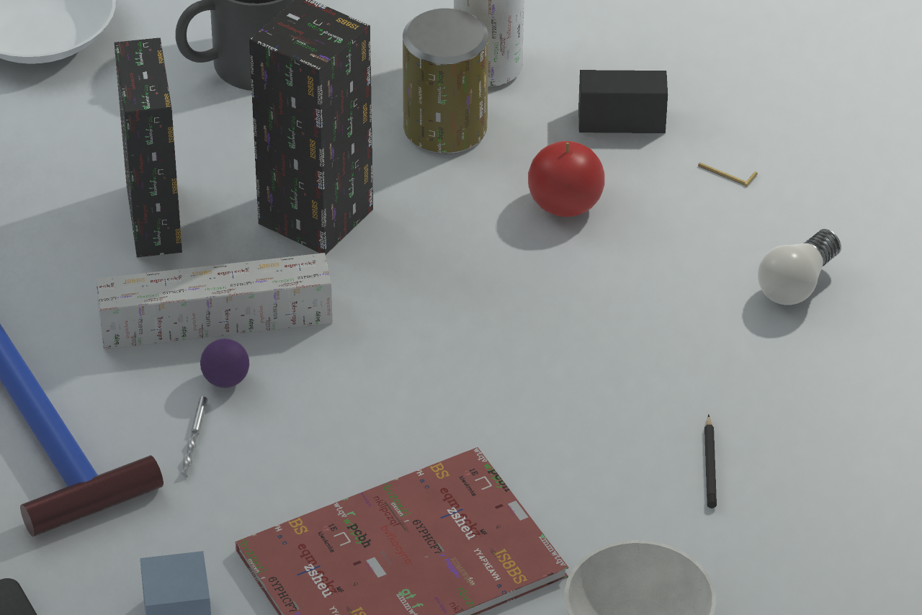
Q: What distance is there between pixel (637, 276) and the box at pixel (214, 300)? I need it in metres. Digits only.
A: 0.4
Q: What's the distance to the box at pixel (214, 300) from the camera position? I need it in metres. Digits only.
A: 2.7
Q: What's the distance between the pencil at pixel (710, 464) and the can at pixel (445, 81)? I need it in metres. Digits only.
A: 0.4
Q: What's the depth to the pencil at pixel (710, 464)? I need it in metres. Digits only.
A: 2.6
